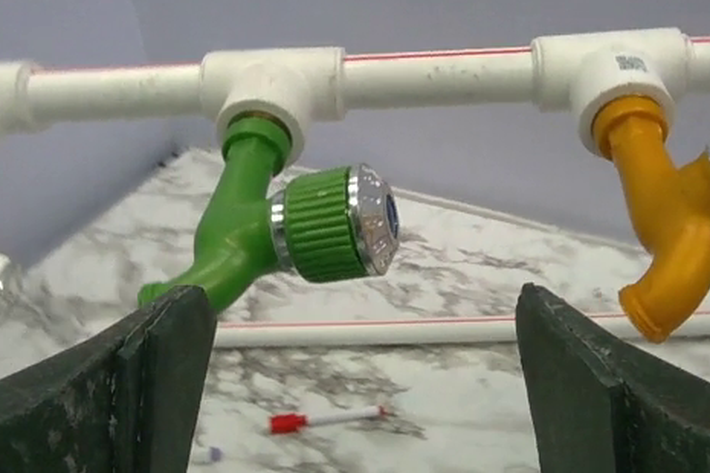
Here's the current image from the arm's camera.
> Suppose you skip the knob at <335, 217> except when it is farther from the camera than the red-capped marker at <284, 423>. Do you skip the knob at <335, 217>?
yes
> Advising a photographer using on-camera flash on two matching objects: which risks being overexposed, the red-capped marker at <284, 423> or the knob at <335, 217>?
the knob
